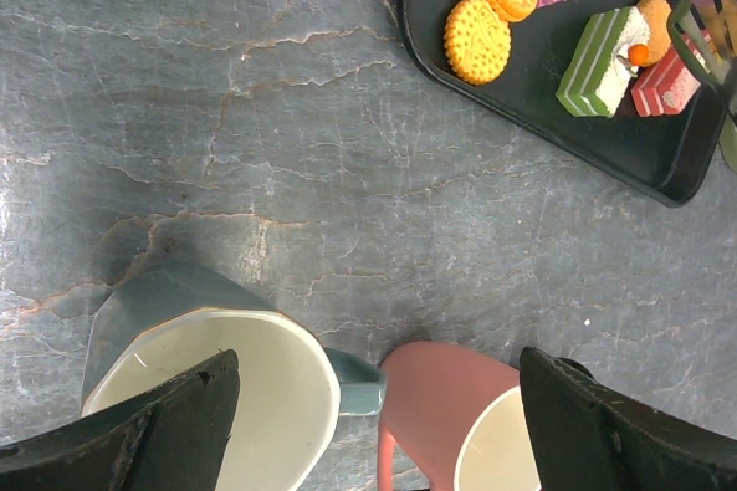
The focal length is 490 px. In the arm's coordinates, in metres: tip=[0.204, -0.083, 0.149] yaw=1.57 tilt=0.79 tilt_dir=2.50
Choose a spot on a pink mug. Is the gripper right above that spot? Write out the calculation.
Pink mug: at (453, 410)
Where the gripper would land: (247, 276)
Offset right in the image ≈ 0.079 m
Offset up in the image ≈ -0.066 m
Image right, in the arm's axes = (cos(yaw), sin(yaw)) = (cos(1.57), sin(1.57)) = (0.001, 1.000)
Image up, in the arm's axes = (-sin(yaw), cos(yaw)) = (-1.000, 0.001)
Move = offset right · image right + offset up · image up = 0.079 · (0.001, 1.000) + (-0.066) · (-1.000, 0.001) = (0.066, 0.079) m
Target = tip + move = (0.204, -0.083) + (0.066, 0.079) = (0.270, -0.004) m
Distance to move = √(0.066² + 0.079²) = 0.103 m
Lined up (within 0.02 m)? 0.103 ≥ 0.02, so no
